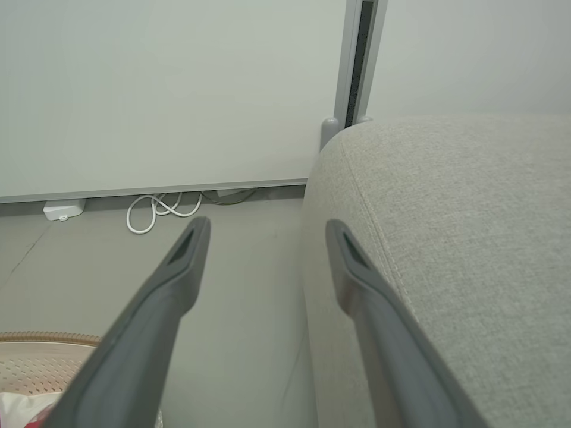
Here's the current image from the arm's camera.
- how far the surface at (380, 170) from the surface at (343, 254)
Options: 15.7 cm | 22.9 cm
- 22.9 cm
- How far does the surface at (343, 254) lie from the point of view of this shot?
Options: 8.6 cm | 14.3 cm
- 8.6 cm
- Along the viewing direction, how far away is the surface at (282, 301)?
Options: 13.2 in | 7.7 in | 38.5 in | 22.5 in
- 22.5 in
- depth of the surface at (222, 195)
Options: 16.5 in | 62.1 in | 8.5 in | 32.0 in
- 32.0 in
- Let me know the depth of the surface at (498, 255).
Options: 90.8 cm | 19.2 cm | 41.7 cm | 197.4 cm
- 19.2 cm
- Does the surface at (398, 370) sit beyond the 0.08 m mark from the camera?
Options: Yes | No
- No
